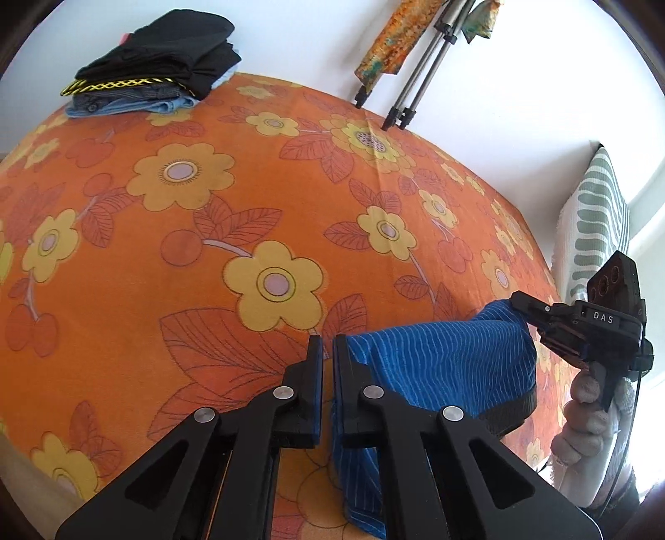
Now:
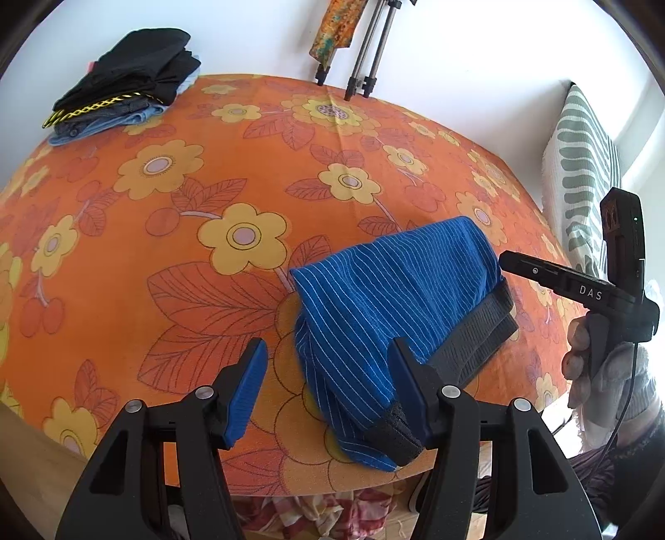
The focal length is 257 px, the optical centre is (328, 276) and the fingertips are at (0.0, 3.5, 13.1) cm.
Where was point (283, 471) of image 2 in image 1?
[301, 533]
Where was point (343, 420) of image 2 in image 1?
[358, 493]
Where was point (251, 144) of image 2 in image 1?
[288, 167]
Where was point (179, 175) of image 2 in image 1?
[205, 190]
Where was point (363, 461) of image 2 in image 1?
[365, 529]
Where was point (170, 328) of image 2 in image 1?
[187, 385]
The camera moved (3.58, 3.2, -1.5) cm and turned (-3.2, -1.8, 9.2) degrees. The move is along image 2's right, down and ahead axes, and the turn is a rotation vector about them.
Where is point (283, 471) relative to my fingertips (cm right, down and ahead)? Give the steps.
Match in image 1: (301, 533)
Lens distortion: too large to triangulate
Depth ≈ 11.1 cm
Right of the camera ≈ -2.5 cm
Down from the camera ≈ 10.9 cm
From the fingertips = (right, down, depth) − fingertips = (-2.5, 10.9, 11.1) − (0.0, 3.5, 13.1) = (-2.5, 7.4, -2.0) cm
Between the fingers? no
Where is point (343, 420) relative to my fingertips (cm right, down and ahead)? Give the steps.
Match in image 1: (358, 493)
Lens distortion: too large to triangulate
Depth ≈ 12.6 cm
Right of the camera ≈ 0.9 cm
Down from the camera ≈ 8.1 cm
From the fingertips = (right, down, depth) − fingertips = (0.9, 8.1, 12.6) − (0.0, 3.5, 13.1) = (0.9, 4.6, -0.5) cm
Between the fingers? no
